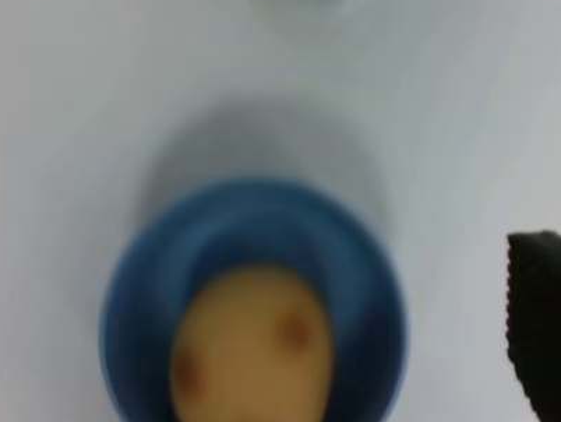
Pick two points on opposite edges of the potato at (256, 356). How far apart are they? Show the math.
Physical size ≈ 6.3 cm
Opposite edges: (170, 356), (332, 356)
Size in the image = 332 - 170 = 162 px
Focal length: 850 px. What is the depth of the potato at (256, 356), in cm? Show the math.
Depth = focal length × physical size / size in the image = 850 × 6.3 / 162 = 33.1 cm
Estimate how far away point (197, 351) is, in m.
0.32
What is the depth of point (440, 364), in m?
0.37
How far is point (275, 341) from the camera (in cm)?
32.2
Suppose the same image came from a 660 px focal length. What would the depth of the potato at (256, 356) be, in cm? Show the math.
Depth = focal length × physical size / size in the image = 660 × 6.3 / 162 = 25.7 cm
